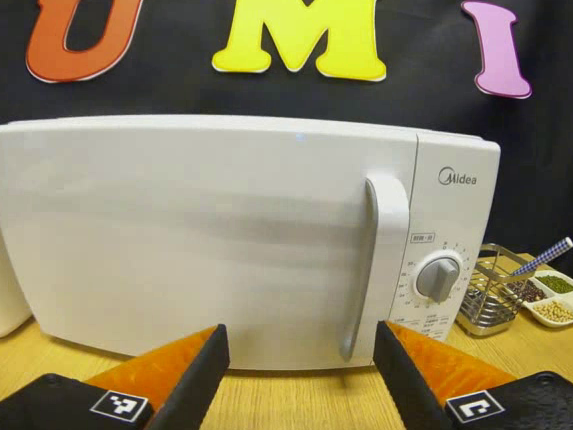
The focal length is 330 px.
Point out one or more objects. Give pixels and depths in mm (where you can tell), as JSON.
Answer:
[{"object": "dial", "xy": [437, 278], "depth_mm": 228}, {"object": "microwave", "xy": [243, 239], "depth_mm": 207}, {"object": "wire basket", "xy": [486, 297]}, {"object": "handle", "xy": [373, 257]}]

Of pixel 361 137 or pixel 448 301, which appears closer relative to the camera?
pixel 361 137

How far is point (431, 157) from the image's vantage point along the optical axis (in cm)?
19.6

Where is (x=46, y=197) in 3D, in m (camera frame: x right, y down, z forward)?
(-0.179, -0.011, 0.188)

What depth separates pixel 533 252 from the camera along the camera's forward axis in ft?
2.125

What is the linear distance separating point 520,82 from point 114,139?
79.3 centimetres

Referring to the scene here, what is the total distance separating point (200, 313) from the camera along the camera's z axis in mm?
227

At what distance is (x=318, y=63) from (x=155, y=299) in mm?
528

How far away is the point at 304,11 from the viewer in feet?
1.641

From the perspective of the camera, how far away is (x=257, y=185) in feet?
0.640

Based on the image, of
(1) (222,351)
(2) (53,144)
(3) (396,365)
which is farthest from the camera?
(2) (53,144)

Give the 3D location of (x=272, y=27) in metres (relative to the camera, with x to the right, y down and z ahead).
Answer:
(-0.033, -0.400, 0.508)

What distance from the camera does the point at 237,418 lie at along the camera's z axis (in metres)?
0.202

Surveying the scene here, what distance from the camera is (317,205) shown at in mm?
202

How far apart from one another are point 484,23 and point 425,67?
22.9 cm

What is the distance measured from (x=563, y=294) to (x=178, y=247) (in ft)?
1.744

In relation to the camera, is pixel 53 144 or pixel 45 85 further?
pixel 45 85

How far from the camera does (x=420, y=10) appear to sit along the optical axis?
0.501 meters
